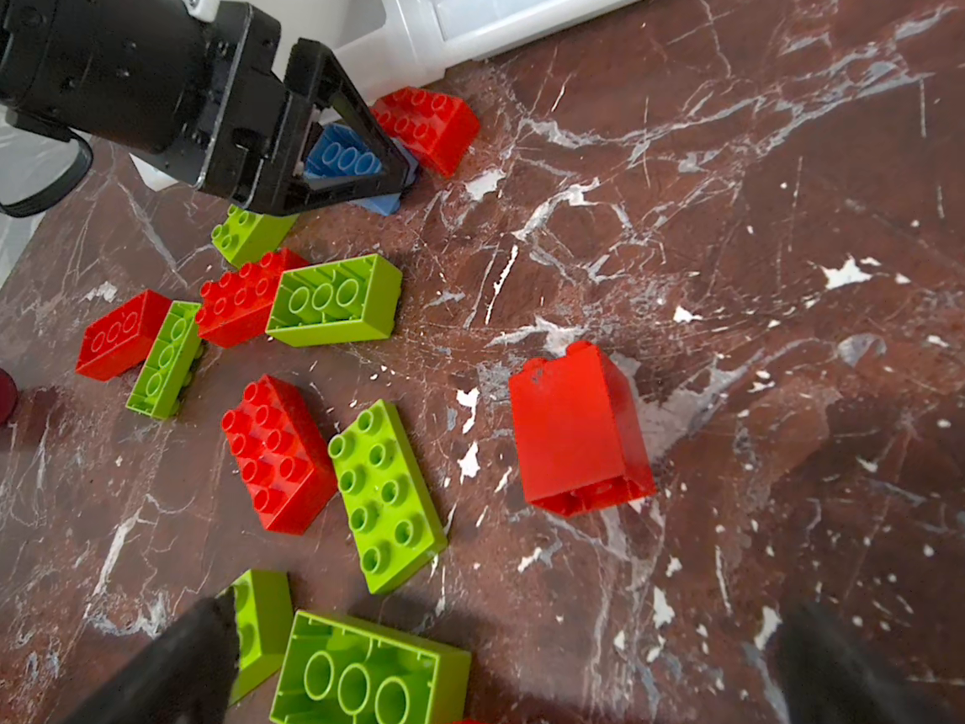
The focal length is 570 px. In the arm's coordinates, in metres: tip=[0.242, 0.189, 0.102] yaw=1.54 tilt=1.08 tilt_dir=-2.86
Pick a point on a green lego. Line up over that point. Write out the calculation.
Green lego: pixel (367, 694)
Going straight down, the gripper lands at: (655, 636)
Gap right in the picture ≈ -0.088 m
Gap up in the picture ≈ -0.014 m
Picture right, in the arm's axes = (cos(yaw), sin(yaw)) = (cos(1.54), sin(1.54)) = (0.031, 1.000)
Picture up, in the arm's axes = (-sin(yaw), cos(yaw)) = (-1.000, 0.031)
Move = gap right * picture right + gap up * picture up = -0.088 * (0.031, 1.000) + (-0.014) * (-1.000, 0.031) = (0.011, -0.088) m
New position = tip + move = (0.242, 0.189) + (0.011, -0.088) = (0.253, 0.101) m
Distance to move = sqrt(0.011^2 + (-0.088)^2) = 0.089 m
Already lined up (within 0.02 m)? 0.089 >= 0.02, so no
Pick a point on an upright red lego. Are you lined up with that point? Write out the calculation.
Upright red lego: pixel (577, 430)
Going straight down, the gripper lands at: (655, 636)
Gap right in the picture ≈ -0.007 m
Gap up in the picture ≈ 0.050 m
Picture right, in the arm's axes = (cos(yaw), sin(yaw)) = (cos(1.54), sin(1.54)) = (0.031, 1.000)
Picture up, in the arm's axes = (-sin(yaw), cos(yaw)) = (-1.000, 0.031)
Move = gap right * picture right + gap up * picture up = -0.007 * (0.031, 1.000) + 0.050 * (-1.000, 0.031) = (-0.050, -0.005) m
New position = tip + move = (0.242, 0.189) + (-0.050, -0.005) = (0.192, 0.184) m
Distance to move = sqrt((-0.050)^2 + (-0.005)^2) = 0.050 m
Lined up (within 0.02 m)? 0.050 >= 0.02, so no
